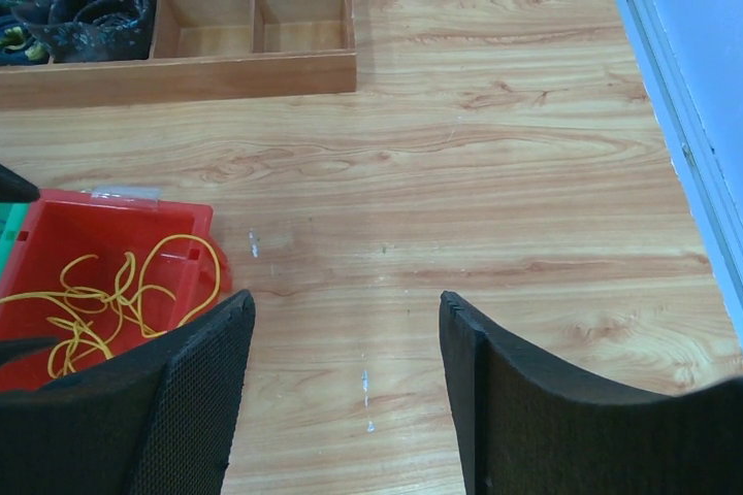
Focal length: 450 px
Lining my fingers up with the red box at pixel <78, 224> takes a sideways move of 20 centimetres to the left.
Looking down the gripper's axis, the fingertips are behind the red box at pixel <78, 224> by 13 centimetres.
